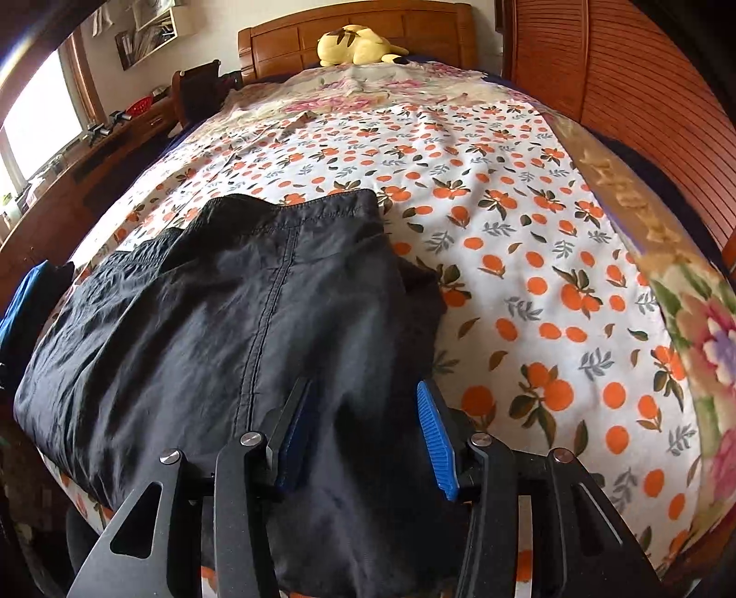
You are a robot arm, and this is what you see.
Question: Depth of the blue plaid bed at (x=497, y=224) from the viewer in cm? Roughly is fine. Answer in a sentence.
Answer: I don't see a blue plaid bed.

Question: Give a pixel on the orange-print sheet, and its distance along the optical axis in cm.
Answer: (x=529, y=257), 26 cm

